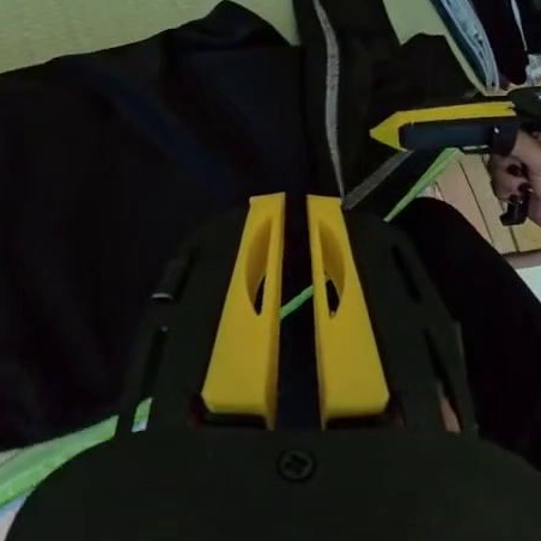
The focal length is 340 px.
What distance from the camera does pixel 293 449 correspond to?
5.6cm

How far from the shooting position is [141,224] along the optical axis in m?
0.250

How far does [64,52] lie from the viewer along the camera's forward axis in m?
0.241

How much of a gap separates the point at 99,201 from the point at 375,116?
0.348 meters

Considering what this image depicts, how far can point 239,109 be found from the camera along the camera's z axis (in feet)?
0.956

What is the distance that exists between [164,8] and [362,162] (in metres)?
0.294

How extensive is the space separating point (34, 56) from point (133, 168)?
158 mm

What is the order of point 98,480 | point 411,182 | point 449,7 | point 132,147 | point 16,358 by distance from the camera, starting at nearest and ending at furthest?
point 98,480 → point 16,358 → point 132,147 → point 411,182 → point 449,7

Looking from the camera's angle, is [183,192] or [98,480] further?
[183,192]

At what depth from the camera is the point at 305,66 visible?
32.1 centimetres

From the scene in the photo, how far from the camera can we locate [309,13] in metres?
0.376

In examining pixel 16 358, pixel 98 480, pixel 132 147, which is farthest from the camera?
pixel 132 147

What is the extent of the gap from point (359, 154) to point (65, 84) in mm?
308

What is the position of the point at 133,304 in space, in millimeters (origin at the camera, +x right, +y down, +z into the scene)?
(-101, 27, 241)

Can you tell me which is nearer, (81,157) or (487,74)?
(81,157)

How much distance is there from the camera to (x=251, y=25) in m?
0.297

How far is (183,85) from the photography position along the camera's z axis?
10.58 inches

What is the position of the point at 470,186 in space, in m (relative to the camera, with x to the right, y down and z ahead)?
(1.367, -0.537, 1.988)

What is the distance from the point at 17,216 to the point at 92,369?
0.385 ft

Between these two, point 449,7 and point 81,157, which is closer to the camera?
point 81,157

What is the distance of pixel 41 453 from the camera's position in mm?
198

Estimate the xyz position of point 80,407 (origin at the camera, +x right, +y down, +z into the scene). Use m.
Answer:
(-0.134, 0.101, 0.212)

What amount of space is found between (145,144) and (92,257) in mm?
101
